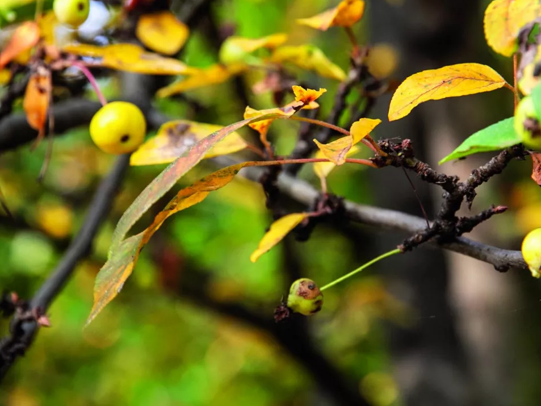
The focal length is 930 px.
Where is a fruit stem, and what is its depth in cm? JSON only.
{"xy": [361, 268], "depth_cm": 24.6}
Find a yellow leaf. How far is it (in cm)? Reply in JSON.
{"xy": [131, 59], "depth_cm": 29.6}
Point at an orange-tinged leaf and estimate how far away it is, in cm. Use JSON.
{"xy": [175, 175], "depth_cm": 20.7}
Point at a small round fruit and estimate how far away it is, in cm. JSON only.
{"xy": [535, 128], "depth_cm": 19.3}
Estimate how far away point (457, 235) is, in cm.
24.2
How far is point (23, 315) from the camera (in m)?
0.282
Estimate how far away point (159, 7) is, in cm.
36.7
